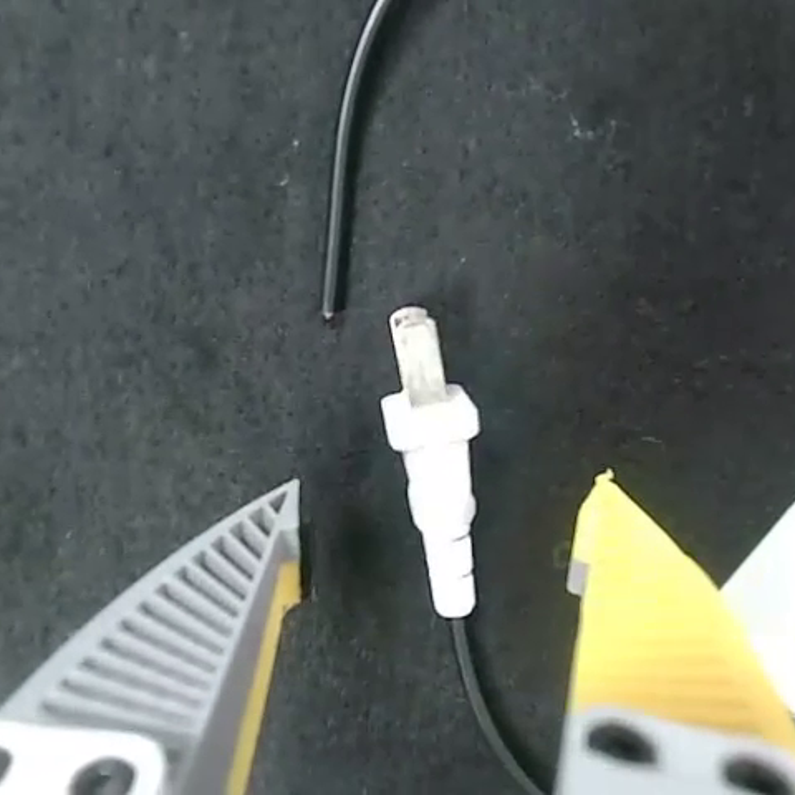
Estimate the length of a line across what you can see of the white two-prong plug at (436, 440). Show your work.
Physical span ≈ 5.5 cm
Opposite edges: (403, 309), (475, 595)
Span in the image = √((475 - 403)² + (595 - 309)²) = 295 px
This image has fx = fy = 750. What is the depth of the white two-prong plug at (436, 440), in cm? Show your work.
Depth = focal length × physical span / span in the image = 750 × 5.5 / 295 = 14.0 cm
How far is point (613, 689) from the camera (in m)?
0.084
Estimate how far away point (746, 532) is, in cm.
14.4
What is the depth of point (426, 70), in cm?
13.6
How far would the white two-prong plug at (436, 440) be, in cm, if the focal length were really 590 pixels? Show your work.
Depth = focal length × physical span / span in the image = 590 × 5.5 / 295 = 11.0 cm
